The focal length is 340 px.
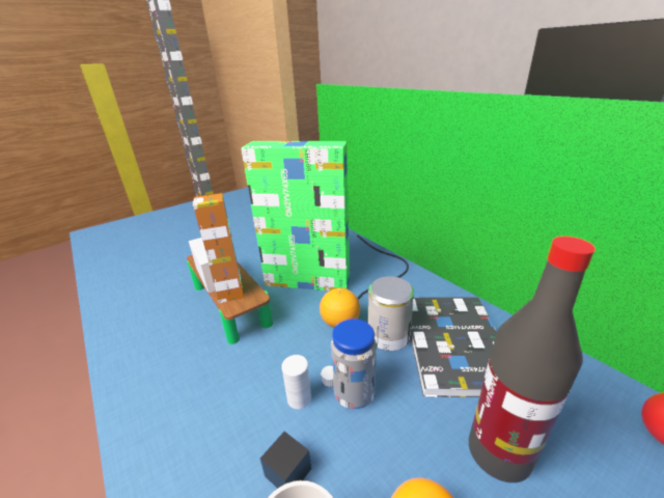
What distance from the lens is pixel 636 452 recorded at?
42.2 centimetres

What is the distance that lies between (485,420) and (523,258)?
2.143 ft

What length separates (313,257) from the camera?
0.704 m

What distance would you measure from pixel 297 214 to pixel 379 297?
23.7 cm

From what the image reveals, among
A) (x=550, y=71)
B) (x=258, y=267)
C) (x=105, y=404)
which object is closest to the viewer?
(x=105, y=404)

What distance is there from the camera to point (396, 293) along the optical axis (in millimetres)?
545

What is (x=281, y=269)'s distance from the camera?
2.407 ft

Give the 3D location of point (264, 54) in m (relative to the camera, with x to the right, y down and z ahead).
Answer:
(-0.284, -0.814, 1.414)

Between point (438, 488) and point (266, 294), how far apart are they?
1.283ft

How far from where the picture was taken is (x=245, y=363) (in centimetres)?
57.3

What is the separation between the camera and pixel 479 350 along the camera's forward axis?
55.2 centimetres

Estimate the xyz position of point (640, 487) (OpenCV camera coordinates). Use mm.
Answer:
(356, 274, 390)

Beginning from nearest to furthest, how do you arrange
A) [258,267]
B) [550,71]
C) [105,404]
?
[105,404], [258,267], [550,71]

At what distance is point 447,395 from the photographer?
50.2 cm

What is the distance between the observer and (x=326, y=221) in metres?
0.656

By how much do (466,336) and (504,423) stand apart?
22.8cm

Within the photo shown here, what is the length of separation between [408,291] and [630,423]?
337 millimetres

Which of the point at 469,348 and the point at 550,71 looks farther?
the point at 550,71

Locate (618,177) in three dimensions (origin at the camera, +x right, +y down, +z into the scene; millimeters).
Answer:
(587, -145, 692)

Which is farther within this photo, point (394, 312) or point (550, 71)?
point (550, 71)

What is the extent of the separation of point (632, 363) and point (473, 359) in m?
0.541

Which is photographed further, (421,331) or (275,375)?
(421,331)

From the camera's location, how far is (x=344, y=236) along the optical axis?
66.5 centimetres
